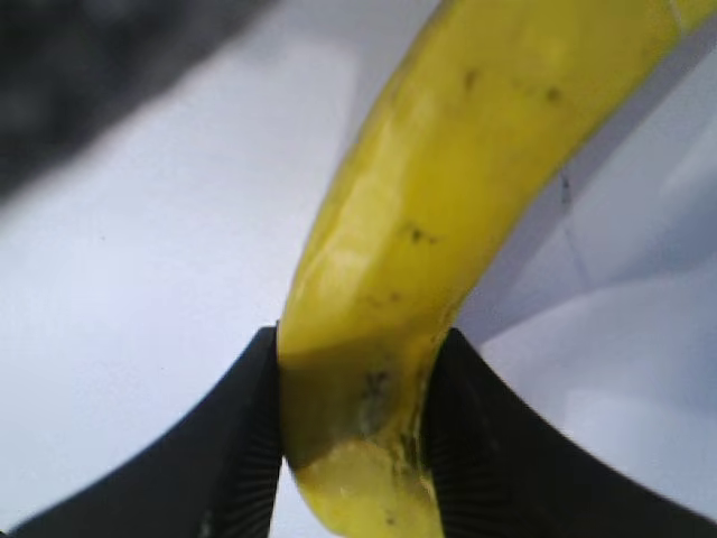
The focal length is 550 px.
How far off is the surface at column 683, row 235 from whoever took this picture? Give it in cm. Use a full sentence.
The surface at column 683, row 235 has a depth from the camera of 14 cm.

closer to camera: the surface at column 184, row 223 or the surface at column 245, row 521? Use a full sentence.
From the camera's viewpoint, the closer of the surface at column 184, row 223 and the surface at column 245, row 521 is the surface at column 245, row 521.

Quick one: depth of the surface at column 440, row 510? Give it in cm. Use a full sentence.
Measured from the camera, the surface at column 440, row 510 is 10 cm away.

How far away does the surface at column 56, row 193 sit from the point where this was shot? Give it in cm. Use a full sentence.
From the viewpoint of this photo, the surface at column 56, row 193 is 16 cm away.

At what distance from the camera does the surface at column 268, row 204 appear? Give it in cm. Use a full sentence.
The camera is separated from the surface at column 268, row 204 by 14 cm.

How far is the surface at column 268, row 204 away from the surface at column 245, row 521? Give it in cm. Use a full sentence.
The distance of the surface at column 268, row 204 from the surface at column 245, row 521 is about 8 cm.

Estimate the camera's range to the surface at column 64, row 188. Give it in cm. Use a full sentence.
The camera is separated from the surface at column 64, row 188 by 16 cm.

